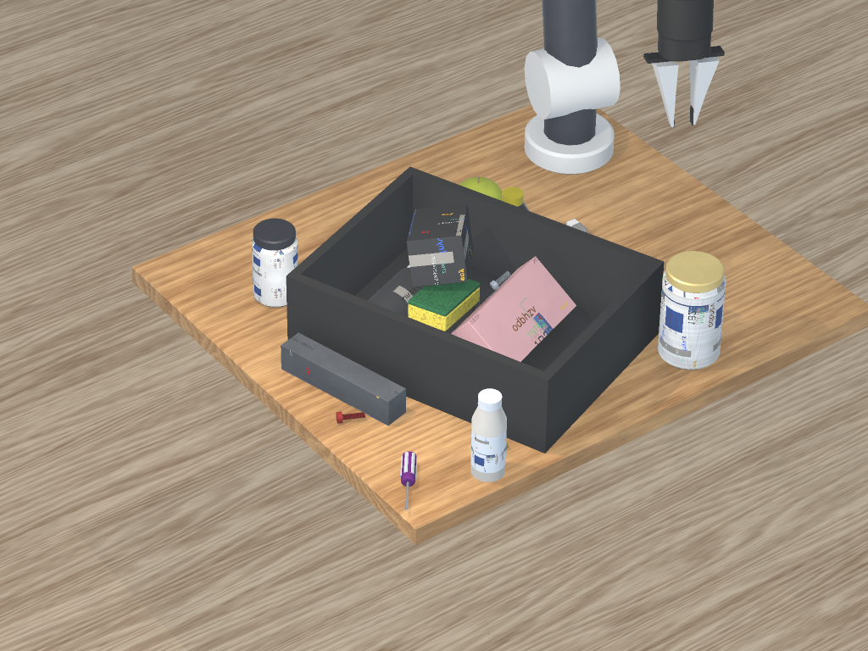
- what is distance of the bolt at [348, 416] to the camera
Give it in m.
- Approx. 3.9m
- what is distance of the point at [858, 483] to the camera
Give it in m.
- Approx. 5.2m
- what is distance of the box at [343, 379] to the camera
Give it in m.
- Approx. 3.9m
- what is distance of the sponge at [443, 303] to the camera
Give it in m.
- Approx. 4.0m
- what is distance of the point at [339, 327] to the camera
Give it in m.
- Approx. 4.0m
